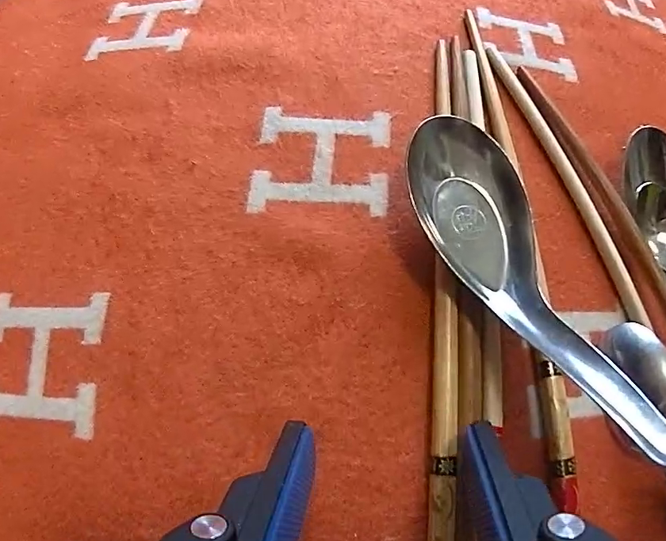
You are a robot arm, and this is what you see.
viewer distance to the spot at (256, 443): 5.0 in
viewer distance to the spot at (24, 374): 5.1 in
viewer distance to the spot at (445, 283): 5.7 in
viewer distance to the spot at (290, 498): 3.5 in
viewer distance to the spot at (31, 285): 5.6 in
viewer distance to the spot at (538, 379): 5.4 in
